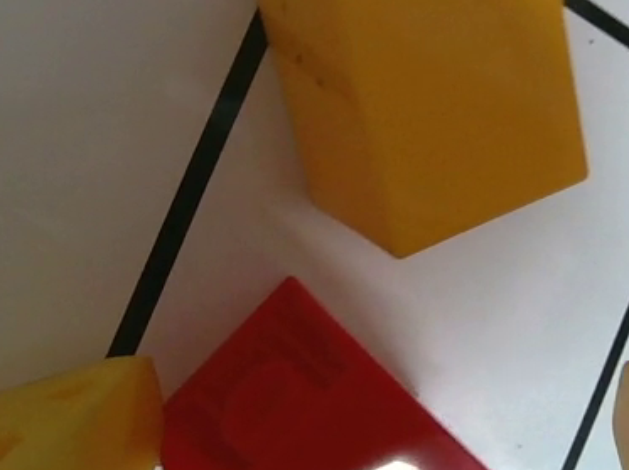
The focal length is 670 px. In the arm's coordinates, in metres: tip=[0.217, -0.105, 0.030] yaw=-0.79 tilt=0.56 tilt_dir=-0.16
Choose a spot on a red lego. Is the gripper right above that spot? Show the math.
Red lego: at (324, 442)
Spot straight below the gripper: (380, 384)
Error right in the picture ≈ -0.009 m
Error up in the picture ≈ -0.006 m
Picture right, in the arm's axes = (cos(yaw), sin(yaw)) = (cos(-0.79), sin(-0.79)) = (0.704, -0.710)
Picture up, in the arm's axes = (-sin(yaw), cos(yaw)) = (0.710, 0.704)
Move = error right × picture right + error up × picture up = -0.009 × (0.704, -0.710) + (-0.006) × (0.710, 0.704) = (-0.011, 0.002) m
Goal = tip + move = (0.217, -0.105) + (-0.011, 0.002) = (0.206, -0.103) m
Length of the move = √((-0.011)² + 0.002²) = 0.011 m
Lined up (within 0.02 m)? 0.011 < 0.02, so yes
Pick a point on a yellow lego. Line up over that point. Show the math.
Yellow lego: at (425, 69)
Spot straight below the gripper: (380, 384)
Error right in the picture ≈ 0.001 m
Error up in the picture ≈ 0.045 m
Picture right, in the arm's axes = (cos(yaw), sin(yaw)) = (cos(-0.79), sin(-0.79)) = (0.704, -0.710)
Picture up, in the arm's axes = (-sin(yaw), cos(yaw)) = (0.710, 0.704)
Move = error right × picture right + error up × picture up = 0.001 × (0.704, -0.710) + 0.045 × (0.710, 0.704) = (0.033, 0.031) m
Goal = tip + move = (0.217, -0.105) + (0.033, 0.031) = (0.250, -0.074) m
Length of the move = √(0.033² + 0.031²) = 0.045 m
Already lined up (within 0.02 m)? 0.045 ≥ 0.02, so no
